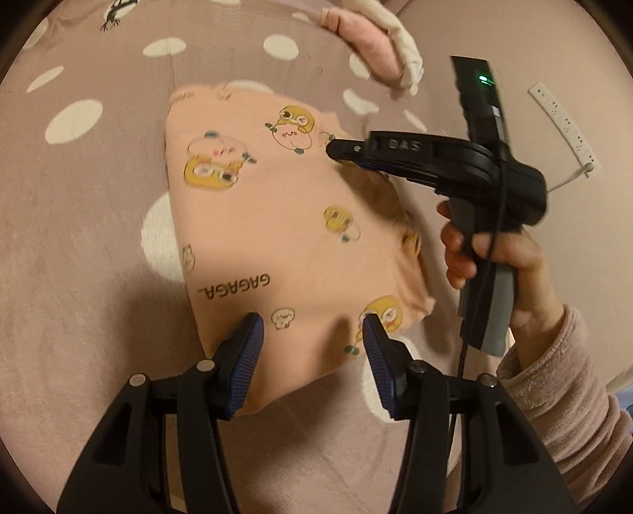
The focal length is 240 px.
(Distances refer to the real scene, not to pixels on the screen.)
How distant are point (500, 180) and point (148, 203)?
0.668ft

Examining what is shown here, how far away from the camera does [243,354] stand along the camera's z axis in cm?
8.4

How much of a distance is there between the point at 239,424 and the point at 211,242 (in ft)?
0.301

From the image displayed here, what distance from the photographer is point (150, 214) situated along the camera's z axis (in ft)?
0.375

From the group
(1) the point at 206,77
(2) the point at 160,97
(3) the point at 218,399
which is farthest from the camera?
(1) the point at 206,77

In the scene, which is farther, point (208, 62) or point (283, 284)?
point (208, 62)

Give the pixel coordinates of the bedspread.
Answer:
(79,237)

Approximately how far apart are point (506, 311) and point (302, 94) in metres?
0.322

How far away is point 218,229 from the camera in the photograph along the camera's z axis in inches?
4.59

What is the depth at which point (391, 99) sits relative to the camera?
17.41 inches

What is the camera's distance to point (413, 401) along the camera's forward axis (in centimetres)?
6.4

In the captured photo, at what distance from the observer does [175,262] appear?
11.2cm

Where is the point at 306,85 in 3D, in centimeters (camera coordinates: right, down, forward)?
(-1.6, -24.2, 28.0)

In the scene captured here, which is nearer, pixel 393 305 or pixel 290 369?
pixel 290 369

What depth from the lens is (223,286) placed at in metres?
0.111

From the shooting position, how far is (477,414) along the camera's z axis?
0.051 metres

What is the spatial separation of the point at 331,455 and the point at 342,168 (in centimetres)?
19.7

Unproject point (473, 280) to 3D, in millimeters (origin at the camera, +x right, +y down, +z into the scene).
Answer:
(108, 16, 142)

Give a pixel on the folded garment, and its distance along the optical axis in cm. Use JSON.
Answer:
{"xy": [276, 245], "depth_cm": 12.9}
